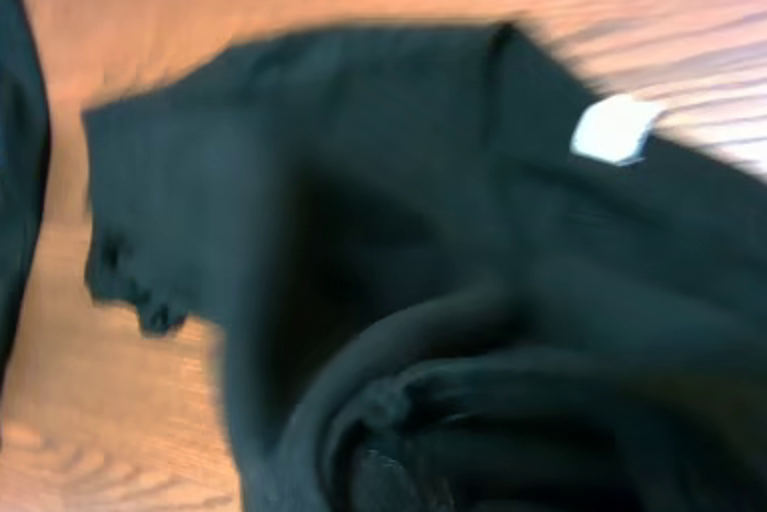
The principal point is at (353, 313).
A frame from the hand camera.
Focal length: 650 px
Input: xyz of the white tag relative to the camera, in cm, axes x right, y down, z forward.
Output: (12.7, -9.2, 30.8)
